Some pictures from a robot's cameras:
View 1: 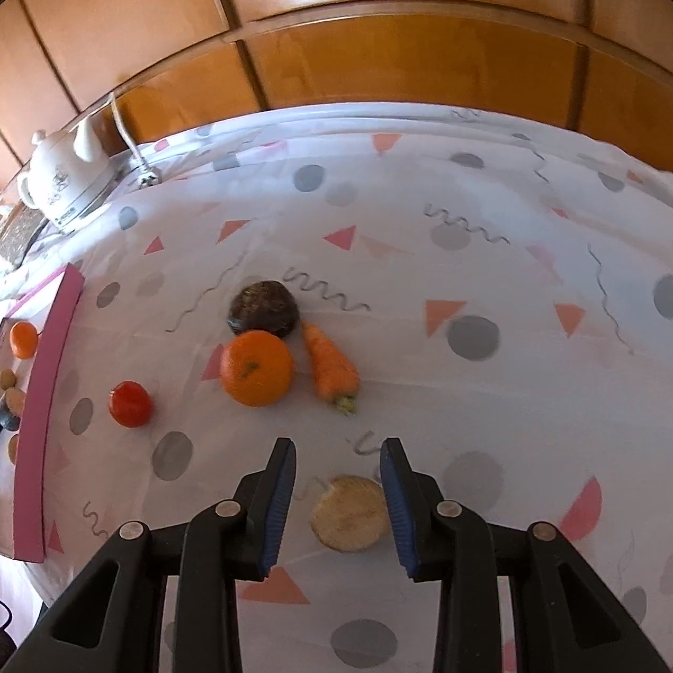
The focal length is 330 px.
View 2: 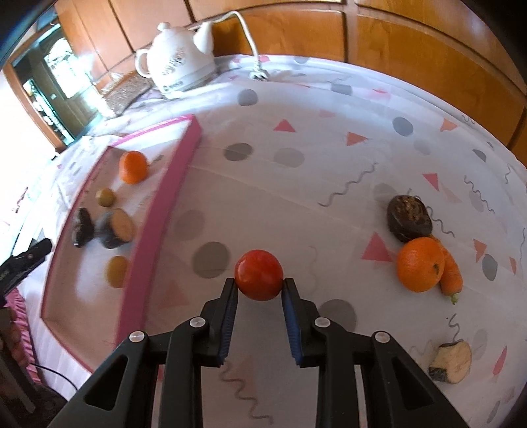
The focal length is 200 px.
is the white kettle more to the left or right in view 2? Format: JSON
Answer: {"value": "left"}
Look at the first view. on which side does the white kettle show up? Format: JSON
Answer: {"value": "left"}
